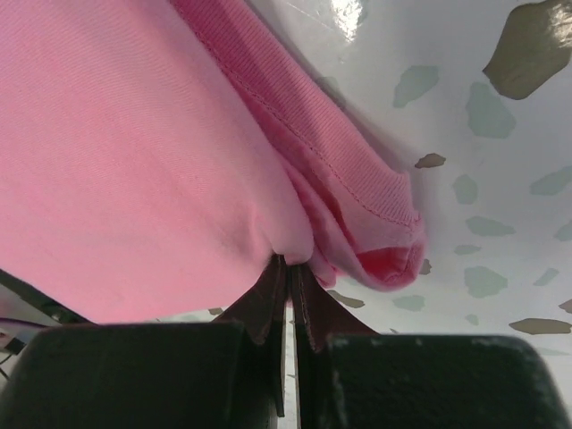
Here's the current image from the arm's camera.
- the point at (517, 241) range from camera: 11.3 cm.
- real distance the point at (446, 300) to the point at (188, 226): 11.4 cm.
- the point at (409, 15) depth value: 7.8 cm.
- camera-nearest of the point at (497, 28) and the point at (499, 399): The point at (499, 399).
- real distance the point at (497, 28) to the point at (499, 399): 7.6 cm.
